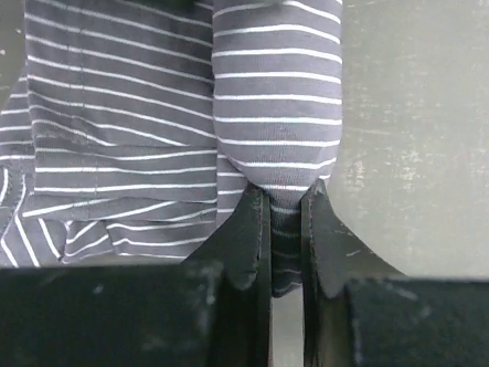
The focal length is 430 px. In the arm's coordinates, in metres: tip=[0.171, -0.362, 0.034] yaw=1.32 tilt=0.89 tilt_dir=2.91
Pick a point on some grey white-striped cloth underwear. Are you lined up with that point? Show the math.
Grey white-striped cloth underwear: at (140, 119)
Where the gripper would land, going straight down: (289, 190)
Gap right in the picture: about -0.055 m
Gap up in the picture: about 0.024 m
Picture right, in the arm's axes = (cos(yaw), sin(yaw)) = (cos(1.32), sin(1.32)) = (0.248, 0.969)
Picture up, in the arm's axes = (-sin(yaw), cos(yaw)) = (-0.969, 0.248)
Move = gap right * picture right + gap up * picture up = -0.055 * (0.248, 0.969) + 0.024 * (-0.969, 0.248) = (-0.037, -0.047) m
Goal = tip + move = (0.171, -0.362) + (-0.037, -0.047) = (0.134, -0.409) m
Distance to move = sqrt((-0.037)^2 + (-0.047)^2) = 0.060 m
Lined up (within 0.02 m)? 0.060 >= 0.02, so no
